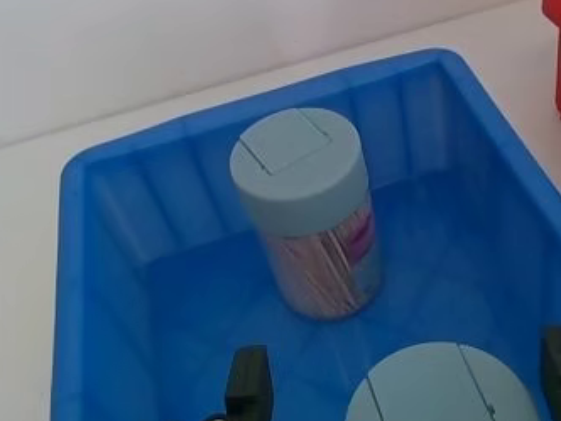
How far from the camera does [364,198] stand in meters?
0.25

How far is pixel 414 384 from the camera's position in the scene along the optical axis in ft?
0.58

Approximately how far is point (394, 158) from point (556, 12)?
0.343 ft

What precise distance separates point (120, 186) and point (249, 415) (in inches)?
5.83

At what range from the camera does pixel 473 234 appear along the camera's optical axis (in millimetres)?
297

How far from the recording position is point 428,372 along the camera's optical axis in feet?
0.59

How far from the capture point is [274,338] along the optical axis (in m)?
0.29

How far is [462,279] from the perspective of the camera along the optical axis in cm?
28.4

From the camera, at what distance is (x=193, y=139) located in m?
0.28

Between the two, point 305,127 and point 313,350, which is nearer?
point 305,127

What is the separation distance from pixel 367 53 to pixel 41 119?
201 mm

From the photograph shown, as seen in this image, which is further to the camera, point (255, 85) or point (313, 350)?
point (255, 85)

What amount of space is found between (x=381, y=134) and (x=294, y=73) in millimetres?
126

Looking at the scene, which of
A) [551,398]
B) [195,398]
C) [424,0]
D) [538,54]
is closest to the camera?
[551,398]

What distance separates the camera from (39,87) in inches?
15.73

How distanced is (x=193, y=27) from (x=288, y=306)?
7.31 inches

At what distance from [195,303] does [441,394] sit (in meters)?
0.15

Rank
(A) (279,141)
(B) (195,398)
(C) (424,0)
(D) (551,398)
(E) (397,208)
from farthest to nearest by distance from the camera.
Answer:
(C) (424,0), (E) (397,208), (B) (195,398), (A) (279,141), (D) (551,398)

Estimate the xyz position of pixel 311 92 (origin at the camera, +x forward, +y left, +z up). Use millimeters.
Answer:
(283, -14, 51)

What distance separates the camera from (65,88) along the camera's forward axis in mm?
404

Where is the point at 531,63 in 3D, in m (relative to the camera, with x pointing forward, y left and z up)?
(0.381, -0.151, 0.088)

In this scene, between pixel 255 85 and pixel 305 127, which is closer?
pixel 305 127

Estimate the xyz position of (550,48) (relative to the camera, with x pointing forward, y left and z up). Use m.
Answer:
(0.385, -0.166, 0.099)
